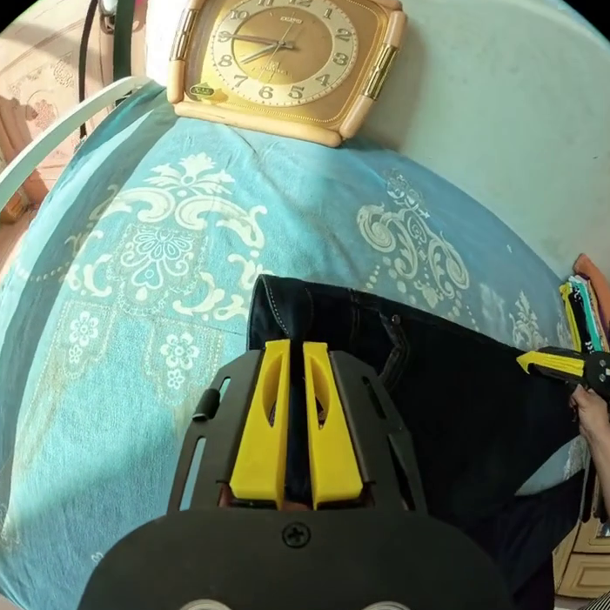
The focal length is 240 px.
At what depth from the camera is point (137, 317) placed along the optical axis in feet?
0.782

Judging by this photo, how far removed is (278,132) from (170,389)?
51.9 centimetres

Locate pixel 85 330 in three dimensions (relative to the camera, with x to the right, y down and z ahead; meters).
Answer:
(-0.250, 0.016, 0.212)

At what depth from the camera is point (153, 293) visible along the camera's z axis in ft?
0.840

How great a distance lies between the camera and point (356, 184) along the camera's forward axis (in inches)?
17.96

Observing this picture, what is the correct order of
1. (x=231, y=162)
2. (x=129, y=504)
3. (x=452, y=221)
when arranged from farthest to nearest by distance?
(x=452, y=221)
(x=231, y=162)
(x=129, y=504)

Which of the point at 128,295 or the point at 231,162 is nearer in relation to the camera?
the point at 128,295

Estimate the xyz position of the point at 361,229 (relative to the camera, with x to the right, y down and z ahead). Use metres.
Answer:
(0.094, -0.129, 0.403)

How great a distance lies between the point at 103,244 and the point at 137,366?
0.182 m

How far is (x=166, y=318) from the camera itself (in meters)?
0.249

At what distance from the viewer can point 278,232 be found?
13.64 inches

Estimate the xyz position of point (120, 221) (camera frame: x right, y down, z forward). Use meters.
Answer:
(-0.256, -0.130, 0.282)

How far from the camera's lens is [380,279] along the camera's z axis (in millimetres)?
369

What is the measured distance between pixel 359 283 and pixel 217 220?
219 millimetres

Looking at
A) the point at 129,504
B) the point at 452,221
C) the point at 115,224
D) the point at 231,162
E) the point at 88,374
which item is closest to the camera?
the point at 129,504

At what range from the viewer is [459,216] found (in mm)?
555

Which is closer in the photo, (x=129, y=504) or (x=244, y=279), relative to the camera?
(x=129, y=504)

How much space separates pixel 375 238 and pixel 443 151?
462mm

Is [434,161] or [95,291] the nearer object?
[95,291]

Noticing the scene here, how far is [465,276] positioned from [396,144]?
0.413 m

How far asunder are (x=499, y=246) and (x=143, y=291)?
833mm

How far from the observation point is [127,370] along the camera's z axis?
21.1cm

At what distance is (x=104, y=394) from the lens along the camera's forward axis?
0.628 ft
